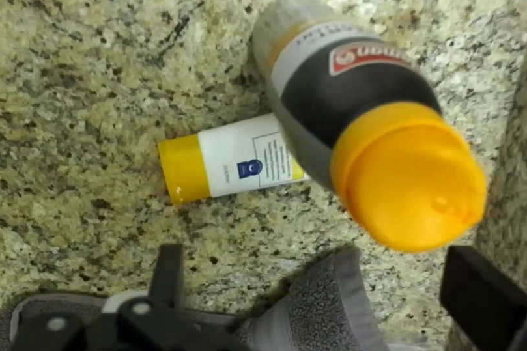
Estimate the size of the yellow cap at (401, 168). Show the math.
Physical size ≈ 3.7 cm
Edge pixels: (364, 113), (449, 240)
Apparent size = √((449 − 364)² + (240 − 113)²) = 153 px
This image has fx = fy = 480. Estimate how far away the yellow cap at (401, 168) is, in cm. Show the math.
Distance = focal length × physical size / apparent size = 480 × 3.7 / 153 = 11.6 cm
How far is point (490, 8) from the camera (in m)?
0.276
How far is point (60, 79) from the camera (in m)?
0.288
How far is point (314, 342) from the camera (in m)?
0.331
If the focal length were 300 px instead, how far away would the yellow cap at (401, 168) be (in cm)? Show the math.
Distance = focal length × physical size / apparent size = 300 × 3.7 / 153 = 7.3 cm
